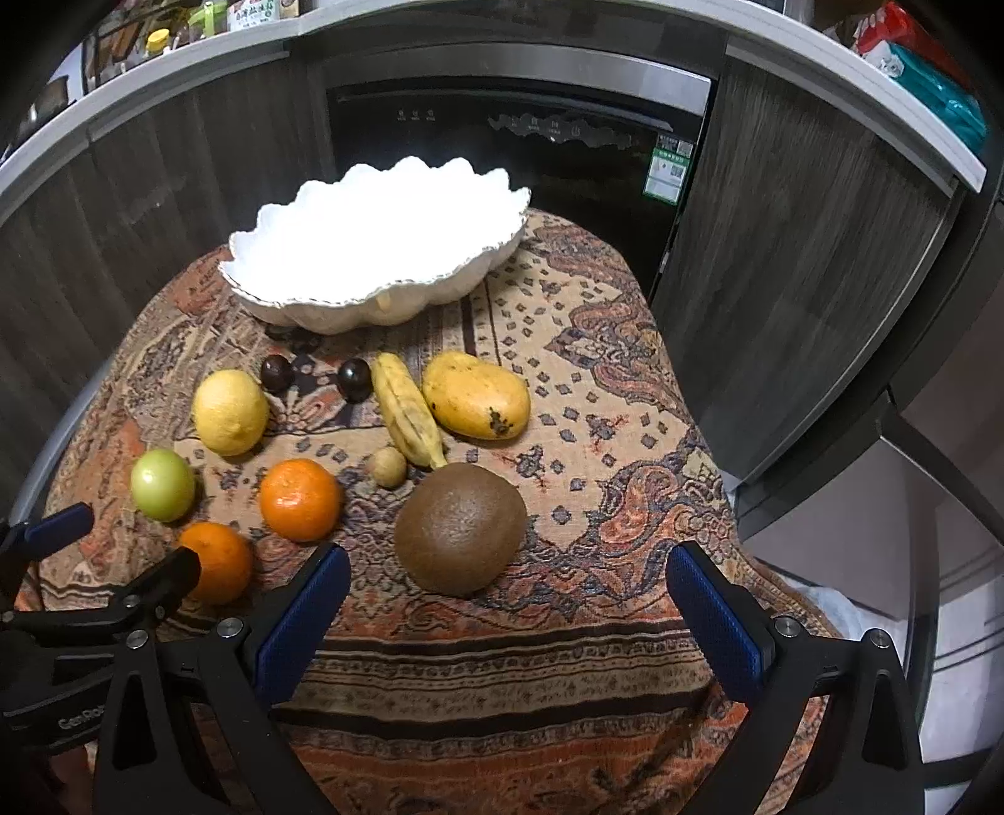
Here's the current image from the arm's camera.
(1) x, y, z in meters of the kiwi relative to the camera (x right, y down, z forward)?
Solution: (-0.019, 0.040, 0.160)
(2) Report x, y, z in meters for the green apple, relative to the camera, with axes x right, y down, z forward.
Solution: (-0.207, 0.038, 0.174)
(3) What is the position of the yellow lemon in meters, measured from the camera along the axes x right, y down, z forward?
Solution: (-0.170, -0.015, 0.191)
